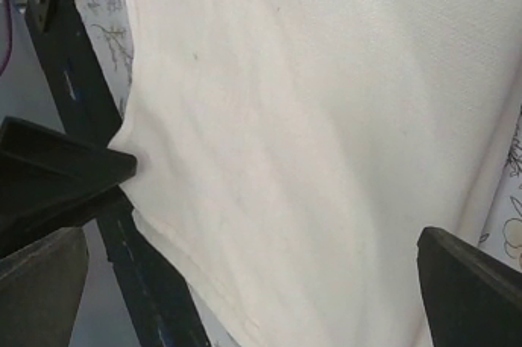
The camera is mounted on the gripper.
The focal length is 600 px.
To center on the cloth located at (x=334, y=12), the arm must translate right.
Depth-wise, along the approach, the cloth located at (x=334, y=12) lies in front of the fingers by 104 millimetres.
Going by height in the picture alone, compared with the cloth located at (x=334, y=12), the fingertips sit lower.
